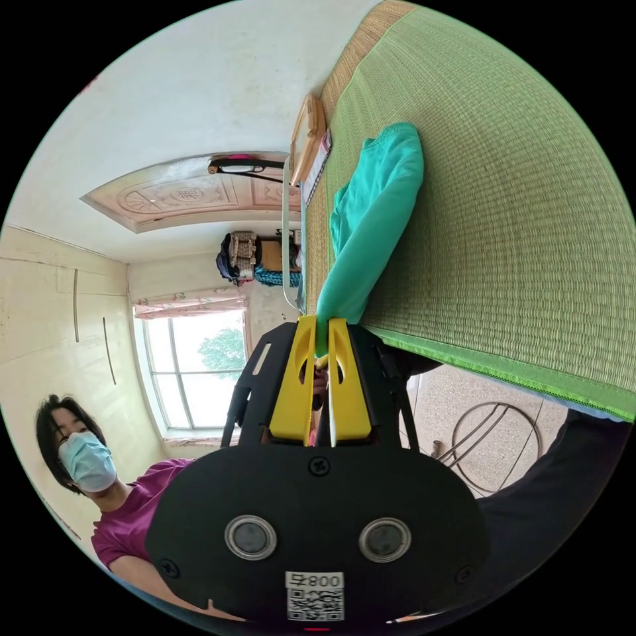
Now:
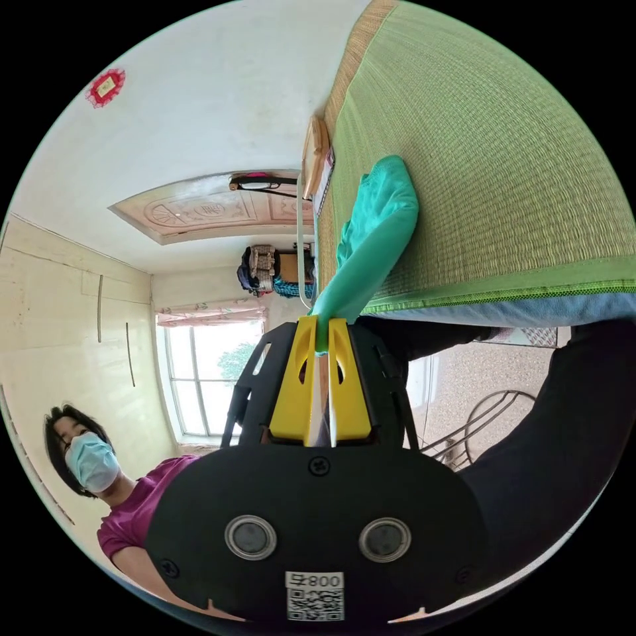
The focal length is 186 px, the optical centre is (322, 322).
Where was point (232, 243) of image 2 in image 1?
[210, 229]
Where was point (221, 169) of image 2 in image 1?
[200, 151]
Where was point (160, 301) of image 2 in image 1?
[137, 292]
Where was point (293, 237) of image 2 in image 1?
[276, 223]
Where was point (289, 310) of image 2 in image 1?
[270, 299]
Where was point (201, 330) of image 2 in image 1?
[179, 321]
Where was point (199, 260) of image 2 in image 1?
[176, 248]
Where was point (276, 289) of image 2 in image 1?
[257, 277]
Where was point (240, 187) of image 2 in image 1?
[220, 170]
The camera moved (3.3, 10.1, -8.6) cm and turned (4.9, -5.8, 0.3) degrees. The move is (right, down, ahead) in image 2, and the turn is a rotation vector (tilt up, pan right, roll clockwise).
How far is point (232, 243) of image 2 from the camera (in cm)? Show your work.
Same point in image 1: (210, 229)
Lens distortion: too large to triangulate
Estimated depth ≈ 239.9 cm
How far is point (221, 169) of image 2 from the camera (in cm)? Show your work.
Same point in image 1: (200, 151)
Lens distortion: too large to triangulate
Estimated depth ≈ 104.2 cm
